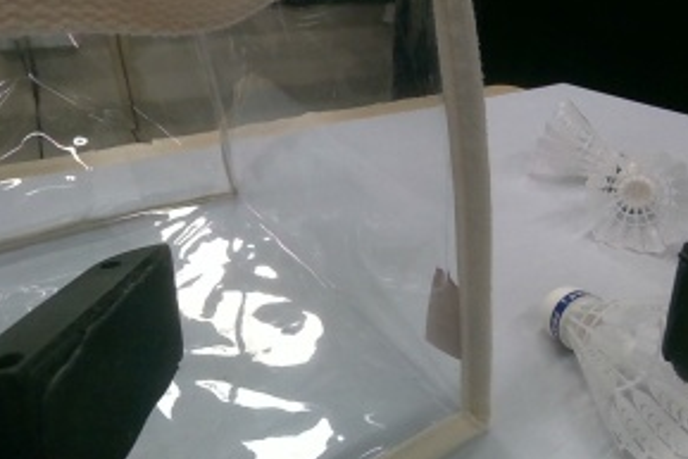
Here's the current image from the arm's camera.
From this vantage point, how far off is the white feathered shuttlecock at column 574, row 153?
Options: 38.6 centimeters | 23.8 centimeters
38.6 centimeters
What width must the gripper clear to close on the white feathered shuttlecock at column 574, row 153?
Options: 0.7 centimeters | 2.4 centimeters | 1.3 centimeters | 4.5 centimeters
4.5 centimeters
